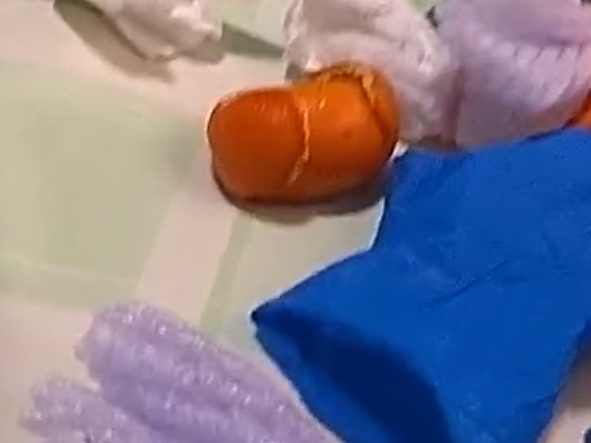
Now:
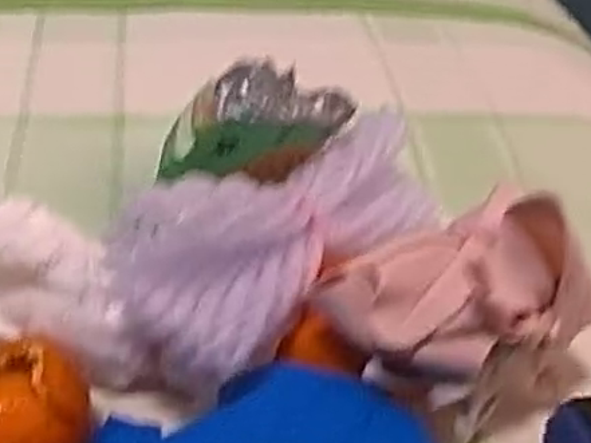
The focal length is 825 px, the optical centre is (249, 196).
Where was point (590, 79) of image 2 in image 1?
out of view
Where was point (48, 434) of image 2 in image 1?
[367, 135]
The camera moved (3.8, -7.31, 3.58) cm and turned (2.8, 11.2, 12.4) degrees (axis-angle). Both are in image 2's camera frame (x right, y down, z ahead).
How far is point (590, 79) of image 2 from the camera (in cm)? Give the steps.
Same point in image 1: out of view, so can't triangulate
Depth ≈ 42.1 cm
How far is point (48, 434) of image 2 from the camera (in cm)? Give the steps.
Same point in image 1: (367, 135)
Lens distortion: too large to triangulate
Depth ≈ 21.2 cm
